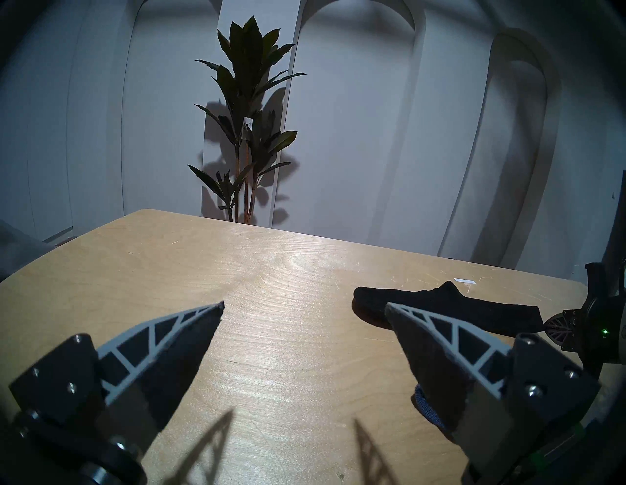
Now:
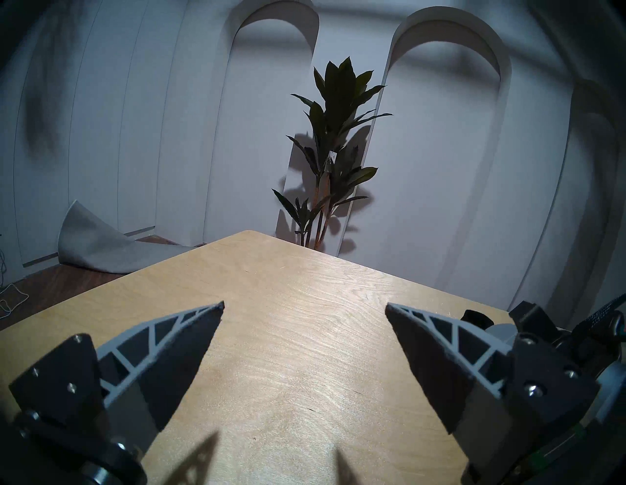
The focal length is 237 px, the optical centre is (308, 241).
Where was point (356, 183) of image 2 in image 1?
[278, 149]
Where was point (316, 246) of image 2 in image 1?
[246, 219]
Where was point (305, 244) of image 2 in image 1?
[234, 219]
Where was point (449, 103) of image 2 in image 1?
[364, 60]
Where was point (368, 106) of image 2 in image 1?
[280, 67]
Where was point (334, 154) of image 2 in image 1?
[249, 120]
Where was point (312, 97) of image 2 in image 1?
[218, 61]
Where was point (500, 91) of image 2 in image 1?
[415, 44]
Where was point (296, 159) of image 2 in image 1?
[211, 131]
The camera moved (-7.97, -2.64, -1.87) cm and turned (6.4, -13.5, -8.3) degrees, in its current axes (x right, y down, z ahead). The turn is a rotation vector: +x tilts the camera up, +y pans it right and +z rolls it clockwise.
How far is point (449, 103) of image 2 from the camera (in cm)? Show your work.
Same point in image 1: (364, 60)
Lens distortion: too large to triangulate
Depth by eye ≈ 146.9 cm
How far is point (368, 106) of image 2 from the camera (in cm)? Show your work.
Same point in image 1: (280, 67)
Lens distortion: too large to triangulate
Depth by eye ≈ 145.1 cm
